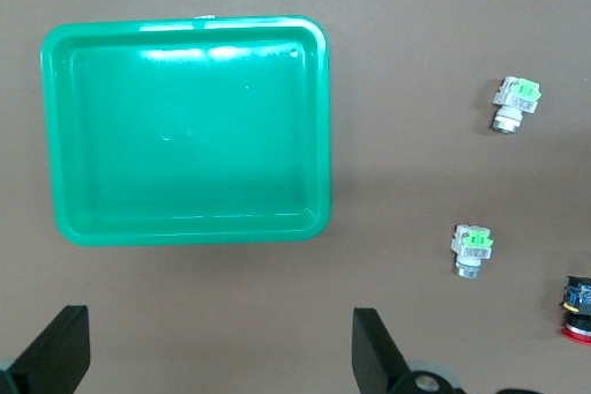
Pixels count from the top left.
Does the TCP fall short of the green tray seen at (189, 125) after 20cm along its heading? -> Yes.
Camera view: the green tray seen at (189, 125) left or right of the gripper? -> Left.
